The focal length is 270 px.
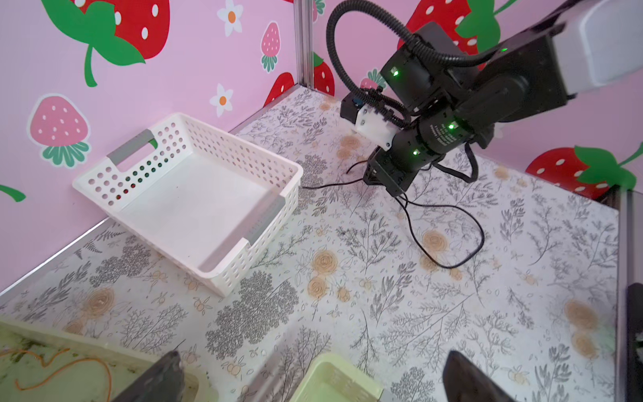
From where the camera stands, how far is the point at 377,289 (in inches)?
15.12

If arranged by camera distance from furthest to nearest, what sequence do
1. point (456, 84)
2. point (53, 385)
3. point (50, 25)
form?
1. point (50, 25)
2. point (53, 385)
3. point (456, 84)

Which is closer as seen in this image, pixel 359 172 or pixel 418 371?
pixel 418 371

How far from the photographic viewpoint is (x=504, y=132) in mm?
572

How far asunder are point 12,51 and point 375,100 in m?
0.444

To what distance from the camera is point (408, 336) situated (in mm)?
344

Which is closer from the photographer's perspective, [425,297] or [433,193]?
[425,297]

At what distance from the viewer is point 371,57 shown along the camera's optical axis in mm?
644

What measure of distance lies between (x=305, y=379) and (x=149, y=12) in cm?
52.3

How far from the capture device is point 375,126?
38.6 centimetres

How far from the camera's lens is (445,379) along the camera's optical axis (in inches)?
3.57

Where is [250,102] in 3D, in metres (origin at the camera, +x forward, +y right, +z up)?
(0.658, -0.175, 0.223)

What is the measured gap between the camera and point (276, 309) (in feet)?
1.191

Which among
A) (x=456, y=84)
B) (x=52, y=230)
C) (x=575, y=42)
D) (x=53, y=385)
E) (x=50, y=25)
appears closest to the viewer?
(x=575, y=42)

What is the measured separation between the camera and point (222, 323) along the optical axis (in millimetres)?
351

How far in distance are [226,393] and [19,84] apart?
1.438 ft

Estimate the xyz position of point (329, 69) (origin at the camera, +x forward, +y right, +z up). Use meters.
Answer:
(0.735, 0.021, 0.331)

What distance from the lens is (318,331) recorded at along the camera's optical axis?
0.347 m

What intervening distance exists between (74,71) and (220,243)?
29.8cm

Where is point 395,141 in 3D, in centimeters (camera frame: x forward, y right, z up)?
(37.3, 10.1, 7.5)

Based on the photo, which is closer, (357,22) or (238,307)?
(238,307)

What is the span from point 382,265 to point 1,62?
0.538 metres
